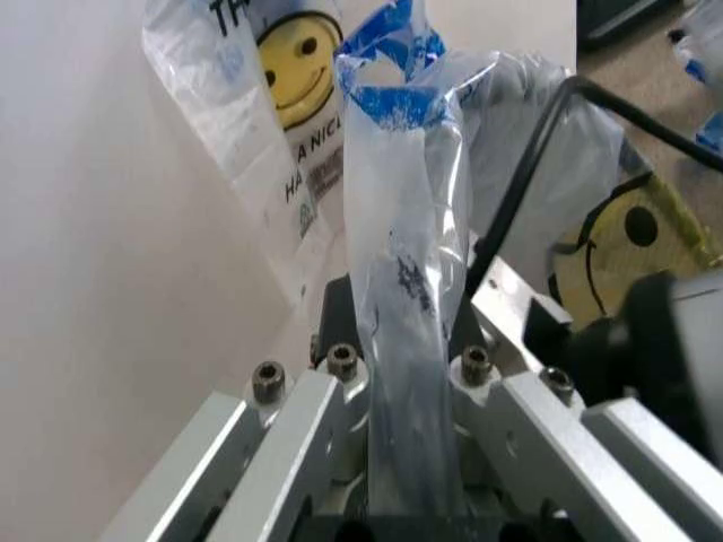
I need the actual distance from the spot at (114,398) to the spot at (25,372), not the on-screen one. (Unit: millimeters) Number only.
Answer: 90
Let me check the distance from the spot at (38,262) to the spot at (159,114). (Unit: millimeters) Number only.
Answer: 166
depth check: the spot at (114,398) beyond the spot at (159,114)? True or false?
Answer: True.
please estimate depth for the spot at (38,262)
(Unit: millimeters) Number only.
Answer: 371
